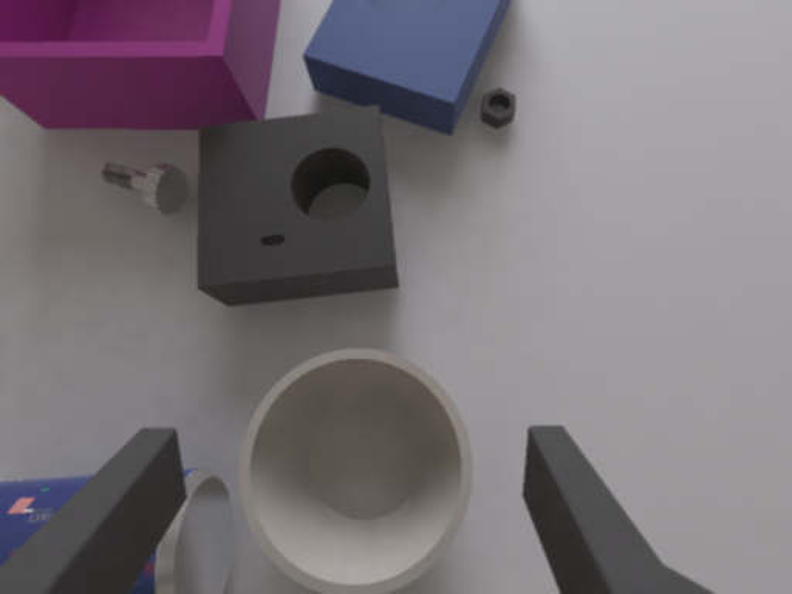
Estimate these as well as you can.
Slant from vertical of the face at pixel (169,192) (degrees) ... 0°
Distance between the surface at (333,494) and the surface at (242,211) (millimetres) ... 150 mm
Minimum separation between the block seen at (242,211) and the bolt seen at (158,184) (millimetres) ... 21 mm
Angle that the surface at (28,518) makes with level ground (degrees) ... 37°
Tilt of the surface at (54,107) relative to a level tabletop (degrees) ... 90°
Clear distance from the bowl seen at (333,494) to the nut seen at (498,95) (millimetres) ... 158 mm
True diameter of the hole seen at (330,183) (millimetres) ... 41 mm
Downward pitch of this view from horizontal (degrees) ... 75°
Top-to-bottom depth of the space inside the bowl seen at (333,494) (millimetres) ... 37 mm
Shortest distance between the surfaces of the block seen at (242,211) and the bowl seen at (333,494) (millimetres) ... 39 mm
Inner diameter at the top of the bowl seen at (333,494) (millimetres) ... 91 mm
